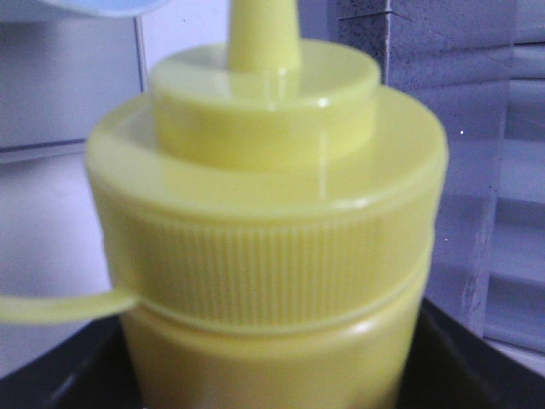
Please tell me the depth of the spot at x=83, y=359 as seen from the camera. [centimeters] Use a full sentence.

The distance from the camera to the spot at x=83, y=359 comes out to 6.9 cm.

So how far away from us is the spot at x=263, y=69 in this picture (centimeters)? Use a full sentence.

In camera coordinates, the spot at x=263, y=69 has a depth of 6.6 cm.

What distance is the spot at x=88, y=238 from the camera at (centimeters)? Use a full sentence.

The spot at x=88, y=238 has a depth from the camera of 23.0 cm.

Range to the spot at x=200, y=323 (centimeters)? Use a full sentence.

The camera sees the spot at x=200, y=323 at a depth of 6.1 cm.

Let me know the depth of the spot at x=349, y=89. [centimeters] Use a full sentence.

Relative to the camera, the spot at x=349, y=89 sits at a depth of 6.3 cm.

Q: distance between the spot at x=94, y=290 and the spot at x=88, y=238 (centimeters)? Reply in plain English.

Straight-line distance, the spot at x=94, y=290 to the spot at x=88, y=238: 3.0 cm.

